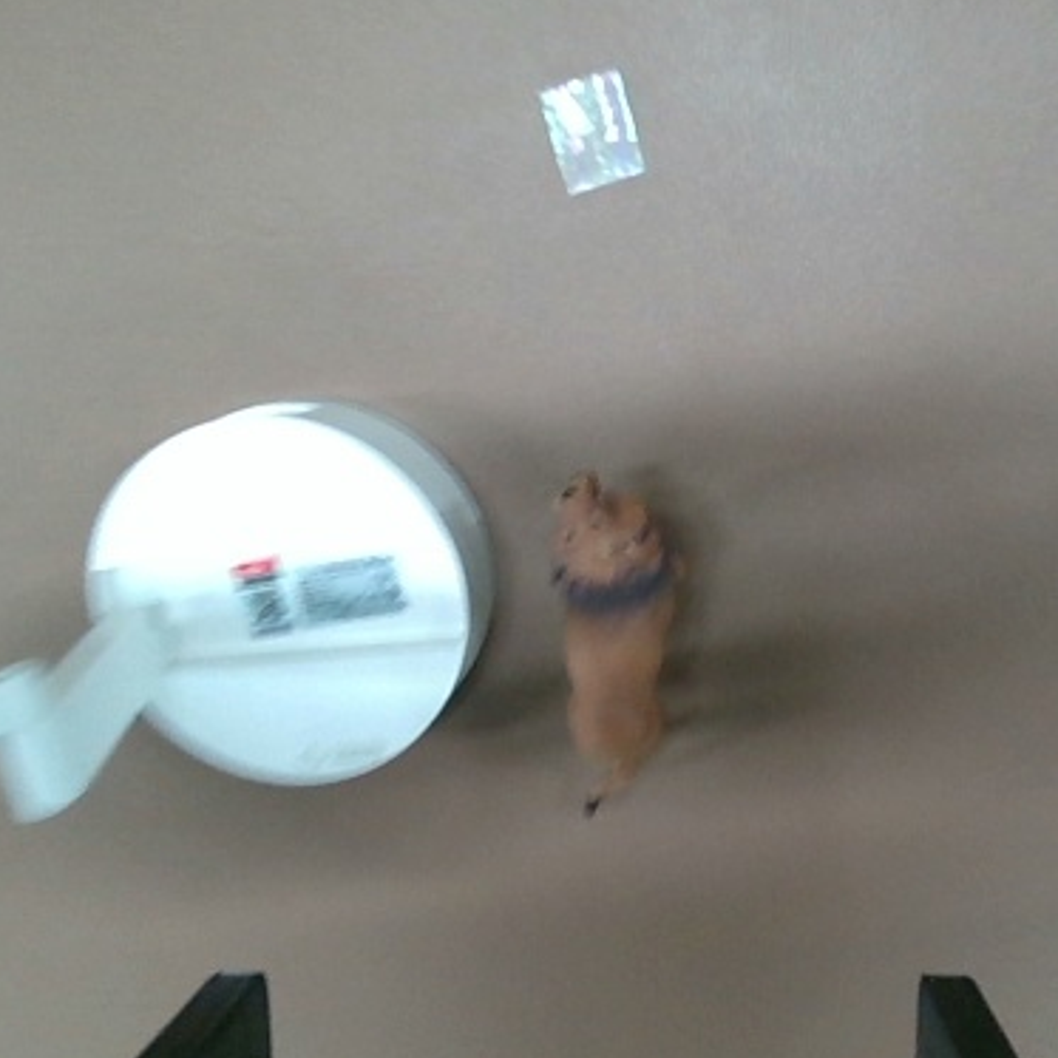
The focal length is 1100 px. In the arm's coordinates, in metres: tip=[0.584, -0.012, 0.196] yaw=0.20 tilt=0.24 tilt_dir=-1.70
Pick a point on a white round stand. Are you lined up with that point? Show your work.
White round stand: at (287, 594)
Going straight down, the gripper lands at: (683, 581)
Error right in the image ≈ -0.122 m
Error up in the image ≈ 0.004 m
Image right, in the arm's axes = (cos(yaw), sin(yaw)) = (cos(0.20), sin(0.20)) = (0.980, 0.199)
Image up, in the arm's axes = (-sin(yaw), cos(yaw)) = (-0.199, 0.980)
Move = error right · image right + error up · image up = -0.122 · (0.980, 0.199) + 0.004 · (-0.199, 0.980) = (-0.120, -0.020) m
Target = tip + move = (0.584, -0.012) + (-0.120, -0.020) = (0.464, -0.032) m
Length of the move = √((-0.120)² + (-0.020)²) = 0.122 m
Lined up (within 0.02 m)? 0.122 ≥ 0.02, so no
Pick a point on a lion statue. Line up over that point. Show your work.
Lion statue: at (614, 639)
Going straight down, the gripper lands at: (683, 581)
Error right in the image ≈ -0.015 m
Error up in the image ≈ 0.002 m
Image right, in the arm's axes = (cos(yaw), sin(yaw)) = (cos(0.20), sin(0.20)) = (0.980, 0.199)
Image up, in the arm's axes = (-sin(yaw), cos(yaw)) = (-0.199, 0.980)
Move = error right · image right + error up · image up = -0.015 · (0.980, 0.199) + 0.002 · (-0.199, 0.980) = (-0.015, -0.001) m
Target = tip + move = (0.584, -0.012) + (-0.015, -0.001) = (0.569, -0.013) m
Length of the move = √((-0.015)² + (-0.001)²) = 0.015 m
Lined up to begin with (within 0.02 m)? 0.015 < 0.02, so yes
